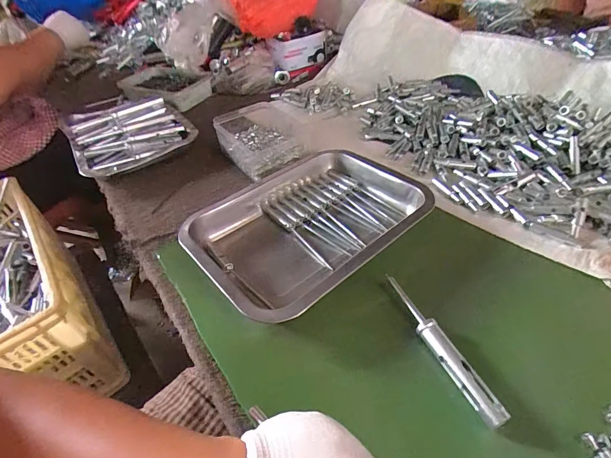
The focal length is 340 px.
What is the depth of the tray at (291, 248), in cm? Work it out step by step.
Edge pixels: (241, 312), (412, 178)
Real size parallel to the image plane ≈ 25.1 cm
Size in the image = √((412 - 241)² + (312 - 178)²) = 217 px
Depth = focal length · real size / size in the image = 340 · 25.1 / 217 = 39.3 cm
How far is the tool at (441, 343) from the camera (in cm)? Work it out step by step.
Edge pixels: (387, 277), (505, 424)
Real size parallel to the image plane ≈ 15.9 cm
Size in the image = √((505 - 387)² + (424 - 277)²) = 189 px
Depth = focal length · real size / size in the image = 340 · 15.9 / 189 = 28.6 cm
